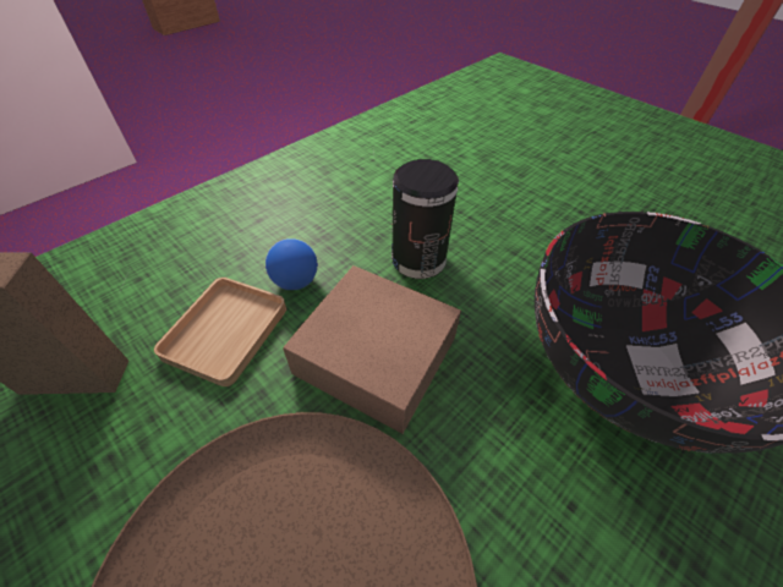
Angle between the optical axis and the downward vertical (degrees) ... 40°
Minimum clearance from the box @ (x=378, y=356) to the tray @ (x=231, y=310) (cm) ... 5 centimetres
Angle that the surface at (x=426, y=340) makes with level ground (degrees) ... 0°
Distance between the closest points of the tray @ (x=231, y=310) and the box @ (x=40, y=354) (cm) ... 3 centimetres
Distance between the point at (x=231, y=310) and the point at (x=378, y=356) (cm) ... 19 centimetres
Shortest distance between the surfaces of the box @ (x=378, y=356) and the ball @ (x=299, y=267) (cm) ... 4 centimetres
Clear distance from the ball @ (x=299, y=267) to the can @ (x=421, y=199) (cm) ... 9 centimetres
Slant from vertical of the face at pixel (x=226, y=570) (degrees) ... 90°
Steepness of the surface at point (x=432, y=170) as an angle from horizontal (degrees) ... 0°
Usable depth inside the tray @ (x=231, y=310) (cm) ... 1 centimetre
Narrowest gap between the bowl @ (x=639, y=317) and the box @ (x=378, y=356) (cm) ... 7 centimetres
